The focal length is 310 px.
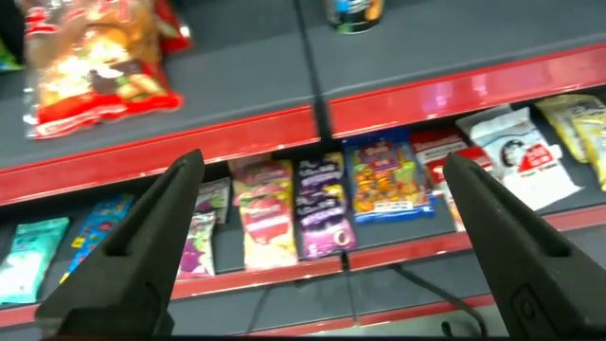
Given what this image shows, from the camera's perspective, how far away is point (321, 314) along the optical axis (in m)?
0.94

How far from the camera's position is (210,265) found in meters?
0.66

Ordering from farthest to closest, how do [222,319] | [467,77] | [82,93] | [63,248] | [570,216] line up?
[222,319]
[63,248]
[570,216]
[82,93]
[467,77]

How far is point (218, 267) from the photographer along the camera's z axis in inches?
26.36

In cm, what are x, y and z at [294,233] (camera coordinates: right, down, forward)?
(-1.7, 12.2, 67.4)

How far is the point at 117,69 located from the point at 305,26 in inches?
9.00

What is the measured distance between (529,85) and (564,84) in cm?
3.2

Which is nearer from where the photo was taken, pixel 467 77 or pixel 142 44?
pixel 467 77

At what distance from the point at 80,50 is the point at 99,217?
0.55 meters

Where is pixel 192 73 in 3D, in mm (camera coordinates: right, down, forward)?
(-136, -128, 389)

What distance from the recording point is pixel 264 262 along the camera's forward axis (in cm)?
65.4

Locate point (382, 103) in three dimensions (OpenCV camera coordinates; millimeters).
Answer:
(79, -72, 310)

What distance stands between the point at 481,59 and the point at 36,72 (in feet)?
1.59

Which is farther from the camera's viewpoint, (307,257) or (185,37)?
(307,257)

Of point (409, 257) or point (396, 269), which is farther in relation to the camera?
point (396, 269)

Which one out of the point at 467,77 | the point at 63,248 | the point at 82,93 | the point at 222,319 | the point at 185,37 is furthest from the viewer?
the point at 222,319

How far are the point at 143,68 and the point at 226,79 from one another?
8.9cm

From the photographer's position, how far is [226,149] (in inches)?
13.19

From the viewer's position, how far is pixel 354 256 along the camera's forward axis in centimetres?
63.9

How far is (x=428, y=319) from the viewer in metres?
0.94

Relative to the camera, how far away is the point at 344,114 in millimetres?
317

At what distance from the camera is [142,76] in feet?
1.10

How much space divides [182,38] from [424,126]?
58.7cm
